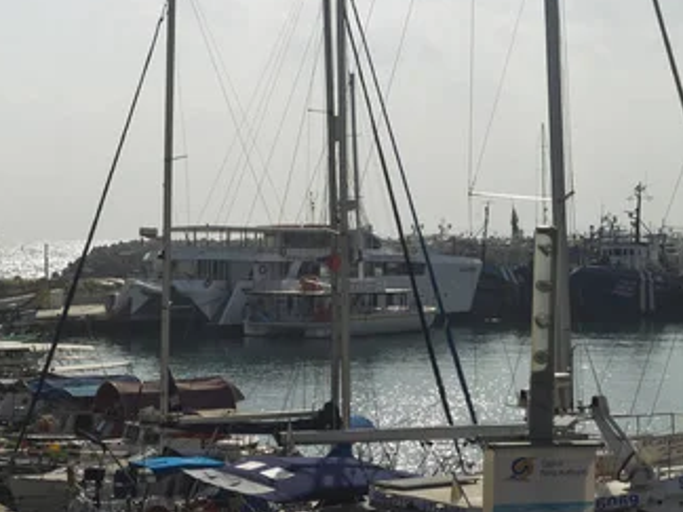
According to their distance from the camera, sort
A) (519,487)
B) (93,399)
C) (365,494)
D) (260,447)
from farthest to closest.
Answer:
1. (93,399)
2. (260,447)
3. (365,494)
4. (519,487)

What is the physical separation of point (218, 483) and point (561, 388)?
643 centimetres

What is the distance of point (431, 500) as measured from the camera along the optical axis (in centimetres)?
2062

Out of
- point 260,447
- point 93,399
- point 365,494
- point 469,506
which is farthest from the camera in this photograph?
point 93,399

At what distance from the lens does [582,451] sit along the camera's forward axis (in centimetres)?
999

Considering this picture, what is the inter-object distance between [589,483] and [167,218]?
2763cm

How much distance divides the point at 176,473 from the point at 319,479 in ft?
15.6

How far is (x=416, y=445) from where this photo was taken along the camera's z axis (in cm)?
5081

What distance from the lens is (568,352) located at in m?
22.8

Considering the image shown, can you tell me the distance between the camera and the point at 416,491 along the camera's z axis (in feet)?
70.1

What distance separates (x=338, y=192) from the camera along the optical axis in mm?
32858

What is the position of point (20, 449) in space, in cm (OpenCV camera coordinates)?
(-834, 503, 3613)

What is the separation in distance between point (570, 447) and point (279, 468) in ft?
47.9

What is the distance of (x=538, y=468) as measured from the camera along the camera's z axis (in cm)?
988

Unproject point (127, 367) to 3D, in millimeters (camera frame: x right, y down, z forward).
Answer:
(-9358, 4888, 61082)

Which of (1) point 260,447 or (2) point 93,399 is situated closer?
(1) point 260,447

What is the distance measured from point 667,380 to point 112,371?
3213cm

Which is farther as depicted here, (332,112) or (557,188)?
(332,112)

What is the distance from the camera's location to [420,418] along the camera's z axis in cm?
6081

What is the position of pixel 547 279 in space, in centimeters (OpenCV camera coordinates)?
(147, 17, 999)

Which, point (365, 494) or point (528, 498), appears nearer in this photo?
point (528, 498)

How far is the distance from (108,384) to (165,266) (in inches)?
270

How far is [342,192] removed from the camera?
31.9m
